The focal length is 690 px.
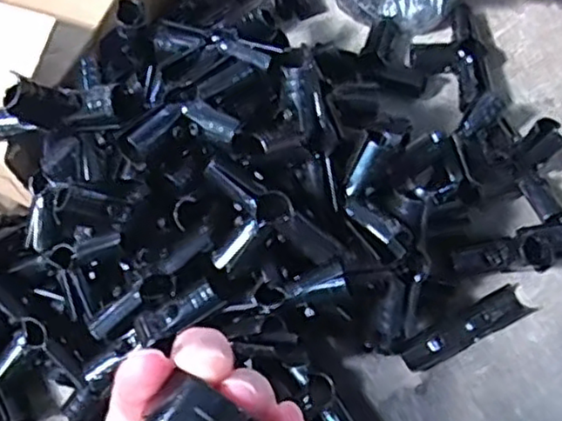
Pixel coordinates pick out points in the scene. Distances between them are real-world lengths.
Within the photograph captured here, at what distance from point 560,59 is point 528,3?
90 mm

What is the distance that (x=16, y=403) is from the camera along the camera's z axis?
2.053 feet

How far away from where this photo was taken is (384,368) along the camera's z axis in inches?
25.63

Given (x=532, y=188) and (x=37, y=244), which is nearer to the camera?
(x=37, y=244)

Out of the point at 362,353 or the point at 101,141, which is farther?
the point at 362,353

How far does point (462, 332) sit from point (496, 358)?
1.55 inches

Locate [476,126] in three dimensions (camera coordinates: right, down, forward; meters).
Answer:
(0.201, -0.087, 0.715)

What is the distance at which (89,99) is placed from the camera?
0.560 metres

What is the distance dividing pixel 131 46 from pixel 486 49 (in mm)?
393

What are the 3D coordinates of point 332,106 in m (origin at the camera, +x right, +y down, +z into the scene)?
(0.047, -0.095, 0.626)

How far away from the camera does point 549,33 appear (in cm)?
81.9

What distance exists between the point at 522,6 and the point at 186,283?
21.66 inches

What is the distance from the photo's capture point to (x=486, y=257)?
67.5 cm

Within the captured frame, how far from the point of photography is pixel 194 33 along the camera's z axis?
64.8cm

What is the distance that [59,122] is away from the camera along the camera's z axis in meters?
0.579

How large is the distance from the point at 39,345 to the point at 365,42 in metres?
0.482

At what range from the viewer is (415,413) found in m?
0.636

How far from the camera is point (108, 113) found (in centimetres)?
55.7

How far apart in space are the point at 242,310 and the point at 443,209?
0.231 meters

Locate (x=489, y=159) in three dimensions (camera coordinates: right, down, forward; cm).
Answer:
(20.5, -5.0, 68.4)

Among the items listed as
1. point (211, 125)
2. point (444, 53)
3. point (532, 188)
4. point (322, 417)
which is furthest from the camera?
point (444, 53)

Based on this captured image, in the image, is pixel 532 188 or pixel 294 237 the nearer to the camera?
pixel 294 237

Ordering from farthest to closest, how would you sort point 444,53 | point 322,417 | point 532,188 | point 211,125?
point 444,53, point 532,188, point 322,417, point 211,125
